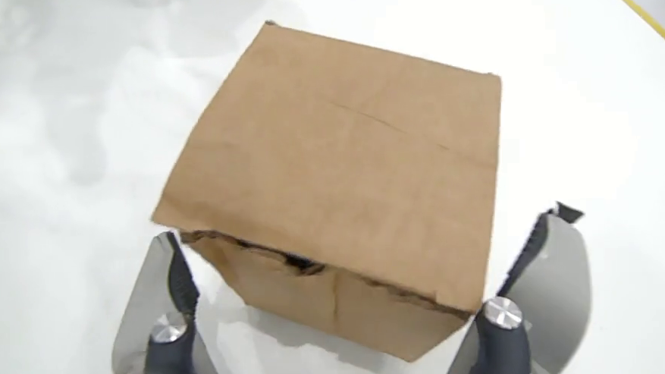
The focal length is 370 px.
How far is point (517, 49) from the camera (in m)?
0.248
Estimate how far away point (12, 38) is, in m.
0.212
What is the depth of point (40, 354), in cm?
15.0
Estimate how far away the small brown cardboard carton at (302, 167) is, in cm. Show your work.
True size ≈ 7.7 cm
Endpoints: (193, 130), (489, 231)
Size in the image = √((489 - 193)² + (231 - 130)²) = 313 px
Depth = focal length · true size / size in the image = 370 · 7.7 / 313 = 9.1 cm
